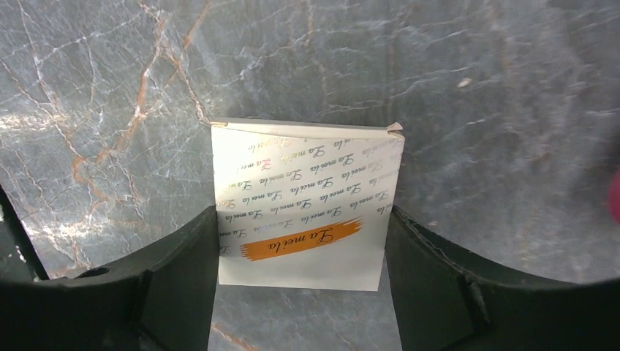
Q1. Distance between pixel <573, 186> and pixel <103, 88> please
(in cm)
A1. 23 cm.

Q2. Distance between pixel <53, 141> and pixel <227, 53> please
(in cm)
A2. 9 cm.

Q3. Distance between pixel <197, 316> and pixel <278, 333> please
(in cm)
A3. 11 cm.

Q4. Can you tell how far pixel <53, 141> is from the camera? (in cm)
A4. 15 cm.

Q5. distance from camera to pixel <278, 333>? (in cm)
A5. 20 cm.

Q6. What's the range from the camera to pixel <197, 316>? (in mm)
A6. 103 mm.

